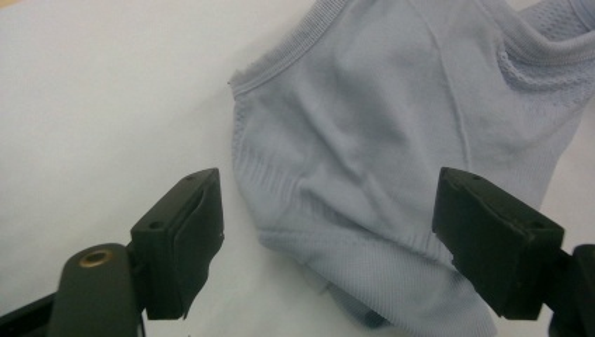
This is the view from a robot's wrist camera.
depth at the spot at (x=228, y=197): 18.8 cm
depth at the spot at (x=358, y=34): 21.2 cm
depth at the spot at (x=93, y=152): 19.4 cm
depth at the spot at (x=407, y=138): 19.5 cm
depth at the spot at (x=258, y=275): 16.8 cm
depth at the spot at (x=91, y=280): 5.6 cm
spatial distance the spot at (x=421, y=235) to the spot at (x=258, y=275): 9.5 cm
